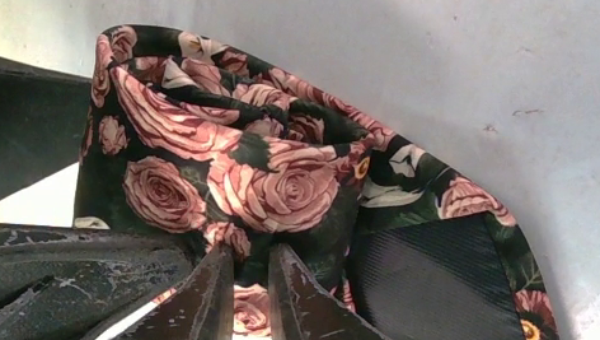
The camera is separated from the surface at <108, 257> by 12.6 cm.
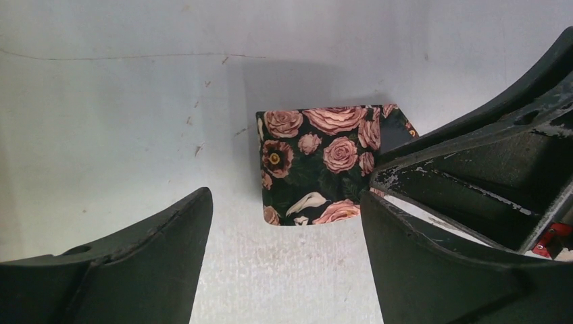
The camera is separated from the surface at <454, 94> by 27.5 cm.
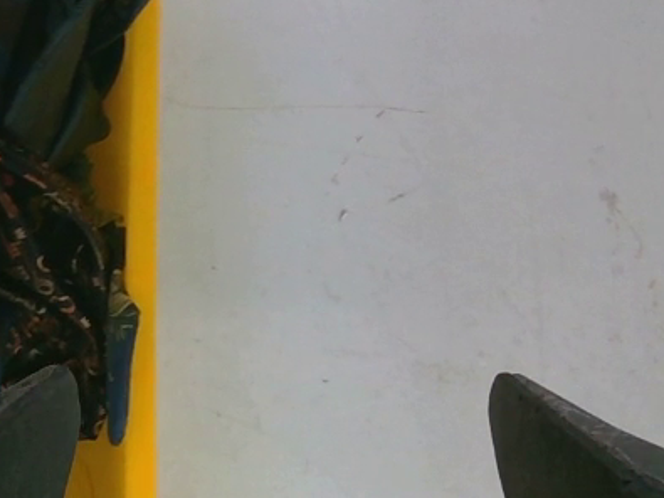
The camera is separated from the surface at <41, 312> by 27.8 cm.
